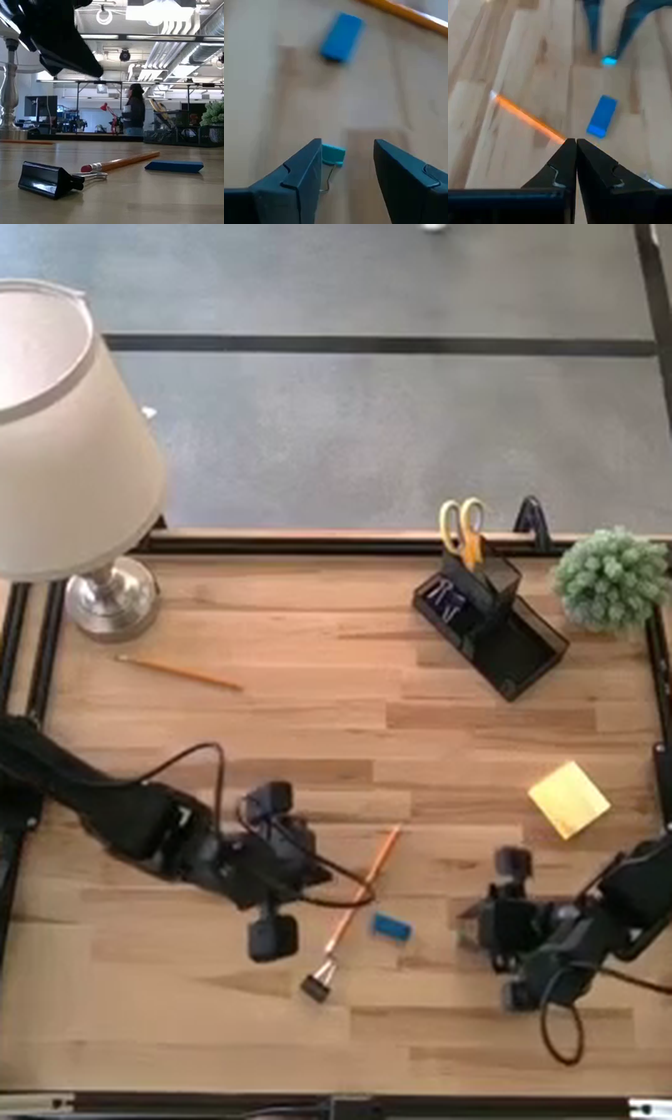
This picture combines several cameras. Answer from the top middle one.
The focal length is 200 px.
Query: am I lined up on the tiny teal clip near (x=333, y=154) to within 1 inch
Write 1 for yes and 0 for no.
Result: 1
